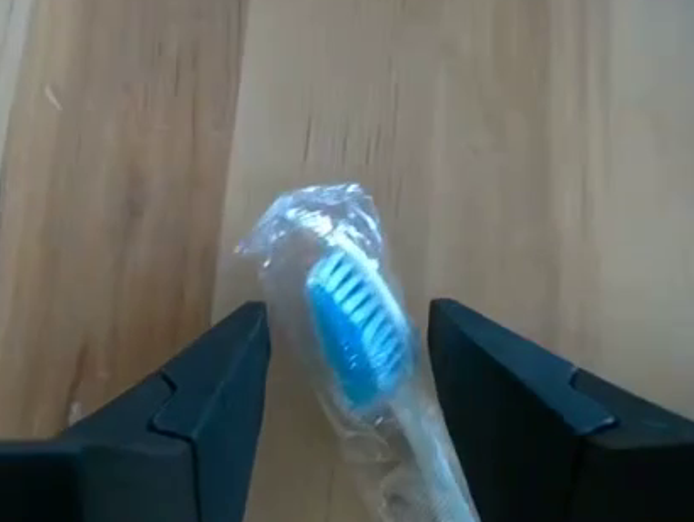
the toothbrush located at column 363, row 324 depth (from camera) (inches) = 3.6
